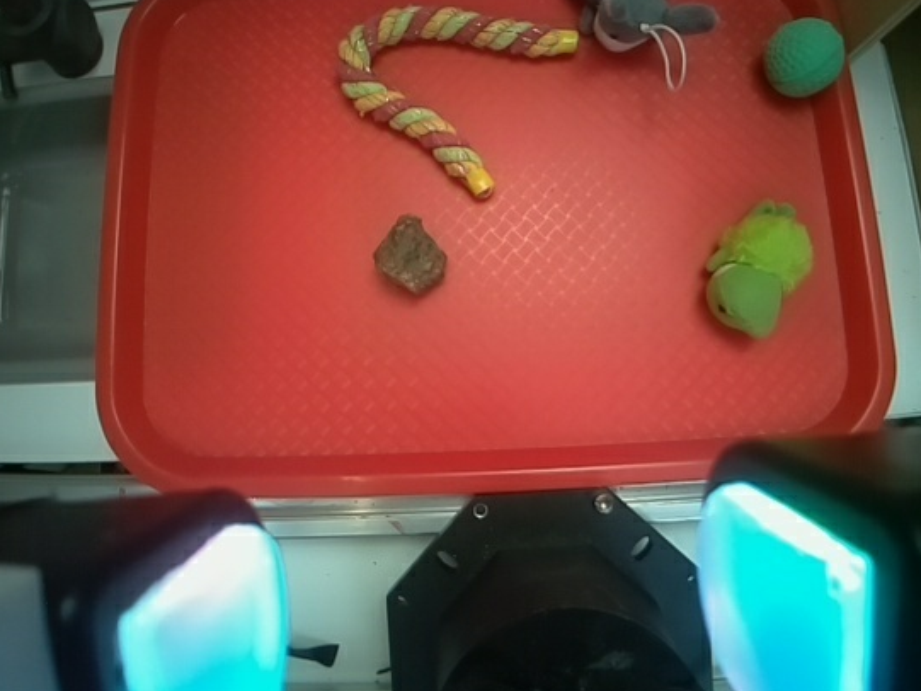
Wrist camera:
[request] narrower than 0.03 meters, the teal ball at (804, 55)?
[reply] Nope.
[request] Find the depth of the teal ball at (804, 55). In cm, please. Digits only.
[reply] 28.6
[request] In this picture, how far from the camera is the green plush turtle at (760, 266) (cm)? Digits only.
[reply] 27.2
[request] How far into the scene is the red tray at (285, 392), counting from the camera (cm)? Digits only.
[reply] 28.8
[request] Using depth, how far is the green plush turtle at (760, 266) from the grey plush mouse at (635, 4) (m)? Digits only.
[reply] 0.144
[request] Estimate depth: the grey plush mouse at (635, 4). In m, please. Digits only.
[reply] 0.274
